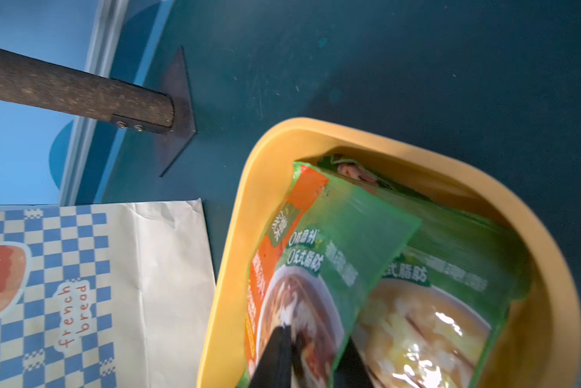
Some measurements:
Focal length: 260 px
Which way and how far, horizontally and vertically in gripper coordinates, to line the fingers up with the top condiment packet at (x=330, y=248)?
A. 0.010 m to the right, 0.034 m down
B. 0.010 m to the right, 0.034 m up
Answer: B
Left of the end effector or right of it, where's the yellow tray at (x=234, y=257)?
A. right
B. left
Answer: B
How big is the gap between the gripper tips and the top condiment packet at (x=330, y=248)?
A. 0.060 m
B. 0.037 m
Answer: B
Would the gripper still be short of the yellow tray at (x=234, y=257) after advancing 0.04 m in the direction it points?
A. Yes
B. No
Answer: A
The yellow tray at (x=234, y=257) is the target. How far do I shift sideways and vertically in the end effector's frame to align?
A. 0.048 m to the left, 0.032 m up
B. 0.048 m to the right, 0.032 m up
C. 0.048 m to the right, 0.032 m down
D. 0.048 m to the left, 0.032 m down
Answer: D
